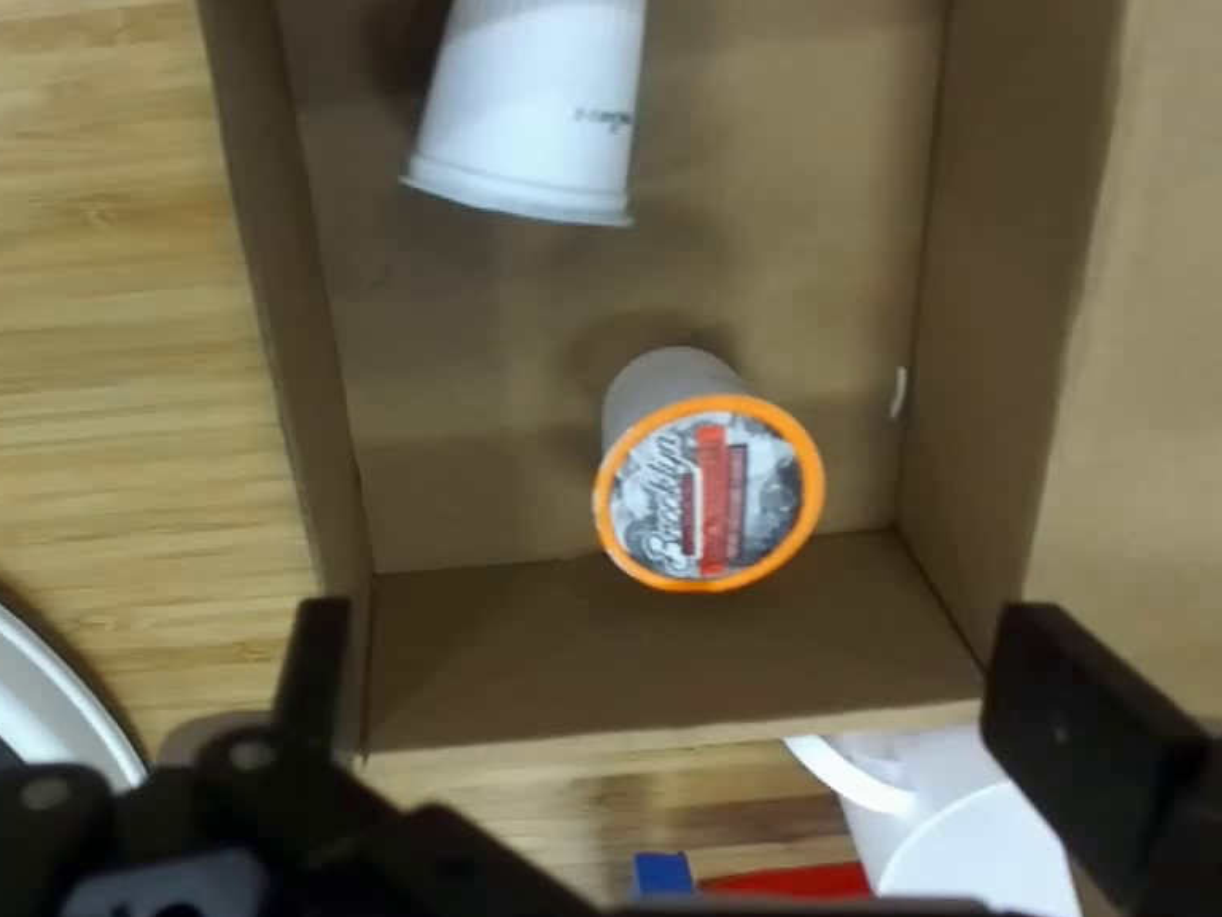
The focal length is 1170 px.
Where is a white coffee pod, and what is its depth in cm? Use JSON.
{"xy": [535, 89], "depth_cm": 21.2}
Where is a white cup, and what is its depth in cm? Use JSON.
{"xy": [979, 862], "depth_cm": 26.3}
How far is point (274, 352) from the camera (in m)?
0.217
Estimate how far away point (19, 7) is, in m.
0.247
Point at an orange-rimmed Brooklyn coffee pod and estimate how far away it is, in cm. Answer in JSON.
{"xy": [710, 495], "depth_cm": 25.7}
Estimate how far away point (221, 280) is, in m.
0.280
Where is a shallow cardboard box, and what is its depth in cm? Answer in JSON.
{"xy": [1011, 273], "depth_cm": 23.3}
